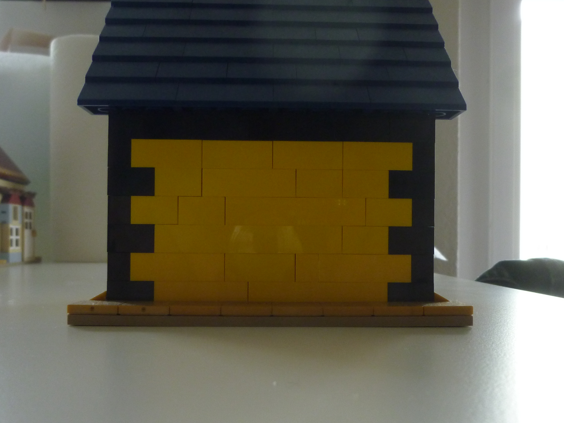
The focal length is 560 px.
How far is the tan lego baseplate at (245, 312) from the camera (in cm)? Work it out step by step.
Opposite edges: (66, 309), (474, 312)
Actual size ≈ 17.5 cm
Size in the image = √((474 - 66)² + (312 - 309)²) = 408 px
Depth = focal length × actual size / size in the image = 560 × 17.5 / 408 = 24.0 cm
